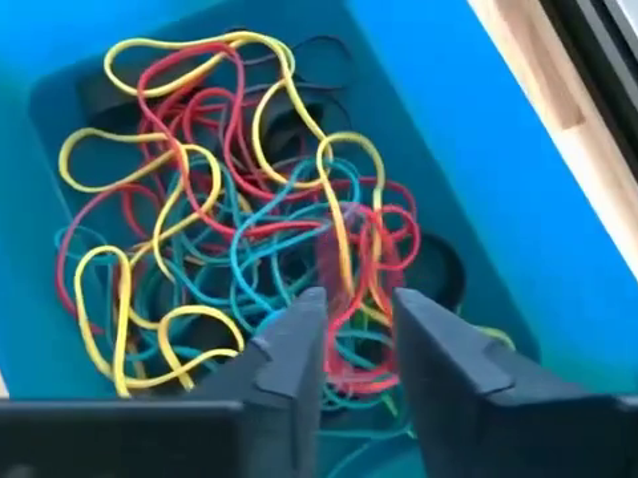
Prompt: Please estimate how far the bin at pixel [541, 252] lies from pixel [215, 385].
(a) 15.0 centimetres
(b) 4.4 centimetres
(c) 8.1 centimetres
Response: a

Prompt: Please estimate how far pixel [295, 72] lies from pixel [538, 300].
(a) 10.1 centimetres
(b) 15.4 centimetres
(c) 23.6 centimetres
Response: b

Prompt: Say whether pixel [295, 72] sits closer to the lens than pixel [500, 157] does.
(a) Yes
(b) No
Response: b

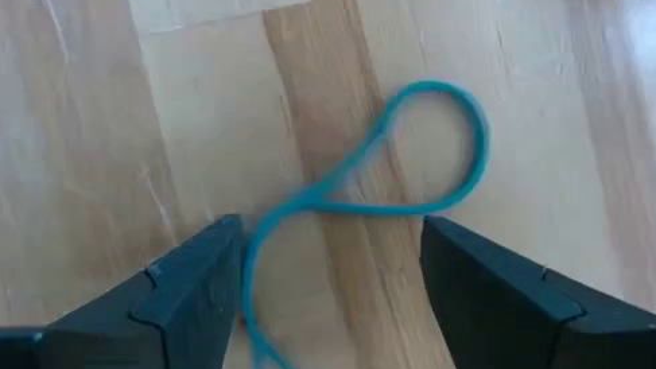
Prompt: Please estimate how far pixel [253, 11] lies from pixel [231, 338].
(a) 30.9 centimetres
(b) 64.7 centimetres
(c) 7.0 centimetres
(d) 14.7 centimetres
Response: c

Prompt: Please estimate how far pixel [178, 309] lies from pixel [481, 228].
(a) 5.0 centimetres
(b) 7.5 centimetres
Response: b

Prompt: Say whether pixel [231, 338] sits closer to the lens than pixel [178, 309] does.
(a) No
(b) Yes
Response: a

